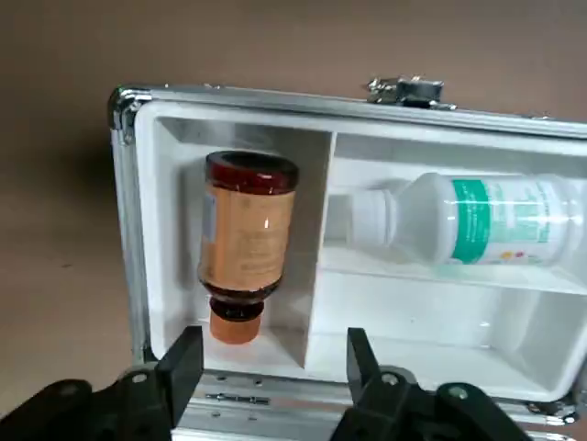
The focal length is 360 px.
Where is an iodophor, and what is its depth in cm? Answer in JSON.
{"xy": [247, 241], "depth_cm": 16.1}
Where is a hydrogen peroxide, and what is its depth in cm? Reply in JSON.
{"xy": [477, 220], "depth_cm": 15.3}
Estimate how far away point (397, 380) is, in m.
0.10
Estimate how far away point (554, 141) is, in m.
0.15
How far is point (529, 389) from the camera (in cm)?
19.6
